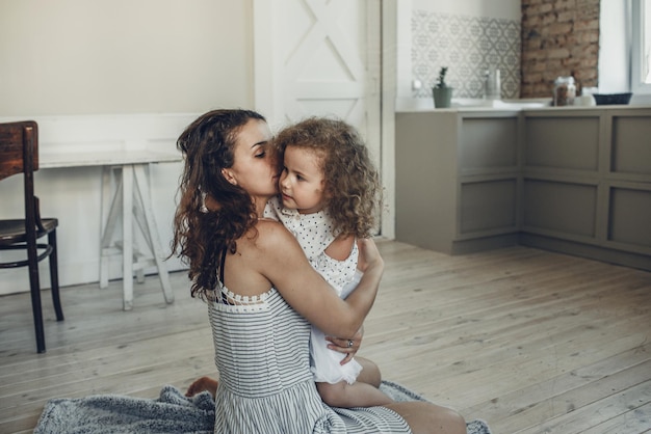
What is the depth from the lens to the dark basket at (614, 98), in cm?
440.2
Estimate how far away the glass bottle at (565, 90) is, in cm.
471.3
